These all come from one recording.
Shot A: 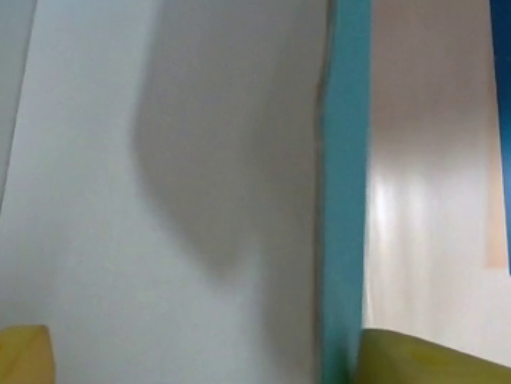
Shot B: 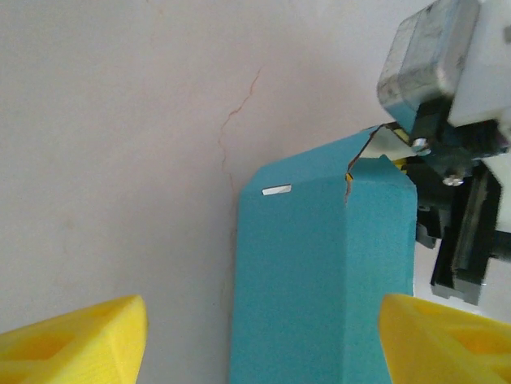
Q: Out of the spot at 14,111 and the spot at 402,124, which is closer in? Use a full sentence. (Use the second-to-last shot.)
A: Checking the spot at 14,111 against the spot at 402,124, the one with less depth is the spot at 14,111.
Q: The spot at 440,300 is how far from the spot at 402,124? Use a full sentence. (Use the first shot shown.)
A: Measured point to point, the spot at 402,124 and the spot at 440,300 are 153 mm apart.
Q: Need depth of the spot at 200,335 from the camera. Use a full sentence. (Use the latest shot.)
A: The distance between the lens and the spot at 200,335 is 245 mm.
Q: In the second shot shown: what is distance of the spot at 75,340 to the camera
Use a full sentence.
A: From the lens, the spot at 75,340 is about 68 mm away.
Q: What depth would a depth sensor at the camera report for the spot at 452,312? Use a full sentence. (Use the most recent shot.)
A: The z-distance from the camera to the spot at 452,312 is 77 mm.
